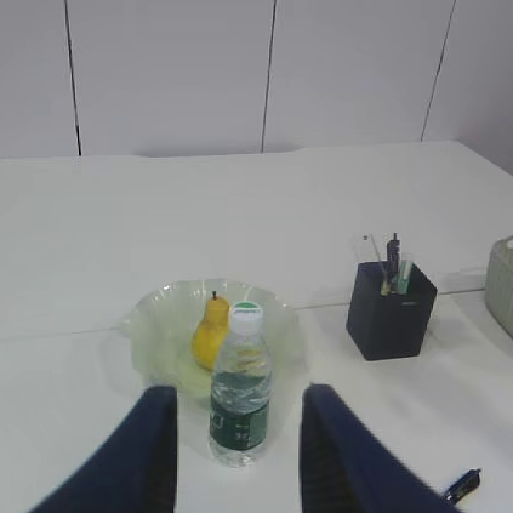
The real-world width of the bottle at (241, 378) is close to 0.054 metres.
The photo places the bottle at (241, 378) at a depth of 0.553 metres.
